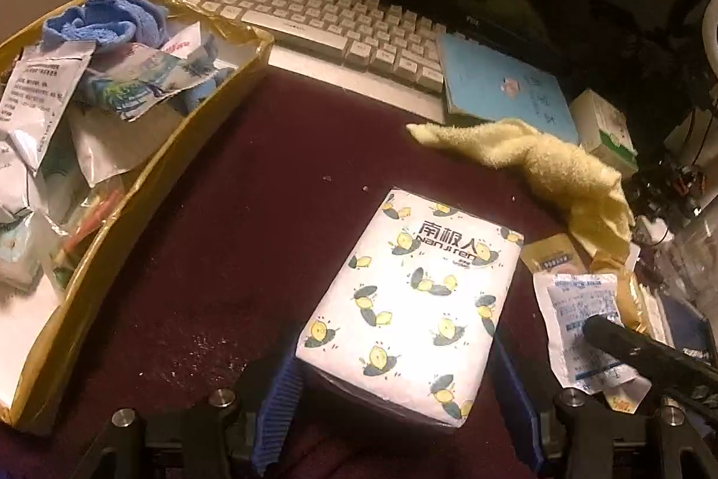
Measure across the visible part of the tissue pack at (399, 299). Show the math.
Actual span ~ 5.4 cm
Opposite edges: (336, 275), (492, 336)
Span in pixels = sqrt((492 - 336)**2 + (336 - 275)**2) = 168 px
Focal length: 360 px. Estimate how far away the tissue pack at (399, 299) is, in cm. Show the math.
Distance from the camera = focal length * actual span / span in pixels = 360 * 5.4 / 168 = 11.6 cm
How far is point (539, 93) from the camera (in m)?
0.372
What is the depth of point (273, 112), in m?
0.241
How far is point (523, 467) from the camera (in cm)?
14.6
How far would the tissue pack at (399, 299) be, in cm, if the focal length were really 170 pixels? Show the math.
Distance from the camera = focal length * actual span / span in pixels = 170 * 5.4 / 168 = 5.5 cm
